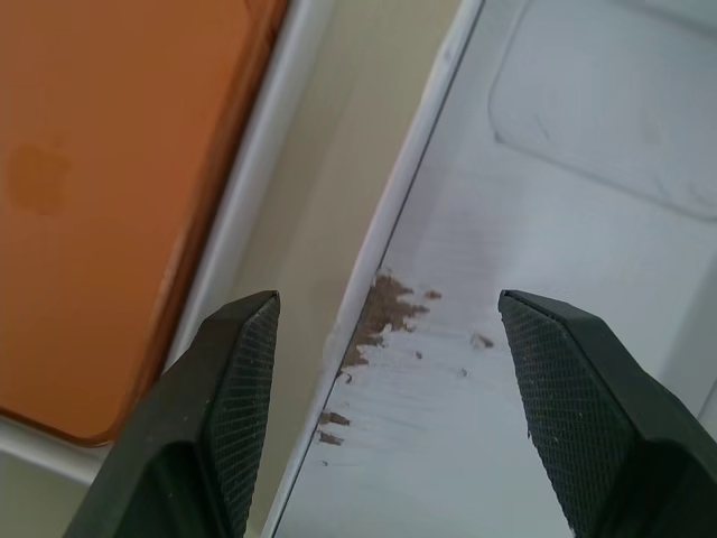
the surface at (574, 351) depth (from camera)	7 centimetres
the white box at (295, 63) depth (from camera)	11 centimetres
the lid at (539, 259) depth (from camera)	12 centimetres
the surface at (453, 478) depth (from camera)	12 centimetres
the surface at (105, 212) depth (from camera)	10 centimetres
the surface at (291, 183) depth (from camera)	12 centimetres
